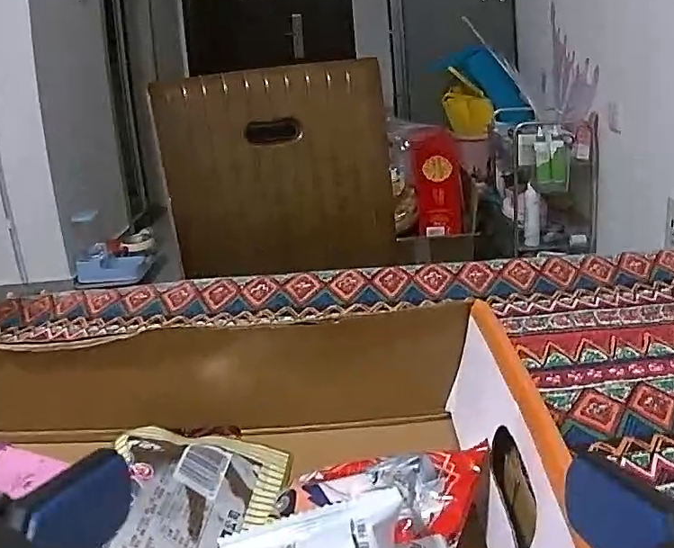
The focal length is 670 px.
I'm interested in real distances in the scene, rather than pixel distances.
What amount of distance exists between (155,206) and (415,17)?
78.00 inches

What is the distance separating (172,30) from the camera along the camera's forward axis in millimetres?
4321

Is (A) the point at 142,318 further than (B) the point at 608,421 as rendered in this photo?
Yes

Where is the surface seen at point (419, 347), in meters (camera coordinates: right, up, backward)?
(0.043, -0.038, -0.347)

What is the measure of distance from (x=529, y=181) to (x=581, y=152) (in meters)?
0.188

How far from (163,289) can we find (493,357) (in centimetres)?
36.5

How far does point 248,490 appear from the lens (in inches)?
12.12

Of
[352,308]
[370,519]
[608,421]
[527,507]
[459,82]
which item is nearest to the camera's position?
[370,519]

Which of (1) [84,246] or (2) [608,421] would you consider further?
(1) [84,246]

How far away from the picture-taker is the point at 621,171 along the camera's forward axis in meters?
1.689

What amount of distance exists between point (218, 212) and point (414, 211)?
794 millimetres

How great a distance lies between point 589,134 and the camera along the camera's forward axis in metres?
1.858

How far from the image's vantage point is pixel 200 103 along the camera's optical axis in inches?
42.10

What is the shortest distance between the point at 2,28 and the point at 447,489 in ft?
9.122

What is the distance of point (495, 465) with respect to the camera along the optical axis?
27.0cm

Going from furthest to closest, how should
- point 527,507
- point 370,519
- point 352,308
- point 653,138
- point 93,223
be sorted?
point 93,223 > point 653,138 > point 352,308 > point 527,507 > point 370,519

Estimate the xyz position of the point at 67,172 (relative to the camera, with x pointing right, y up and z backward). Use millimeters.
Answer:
(-1183, 453, -2765)

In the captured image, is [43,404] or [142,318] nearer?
[43,404]

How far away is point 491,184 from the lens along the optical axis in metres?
2.028

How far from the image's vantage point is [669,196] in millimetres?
1384

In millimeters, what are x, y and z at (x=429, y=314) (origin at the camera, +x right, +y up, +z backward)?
(47, -21, -341)

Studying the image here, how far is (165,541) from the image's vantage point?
0.252 meters

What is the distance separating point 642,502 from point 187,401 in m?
0.296
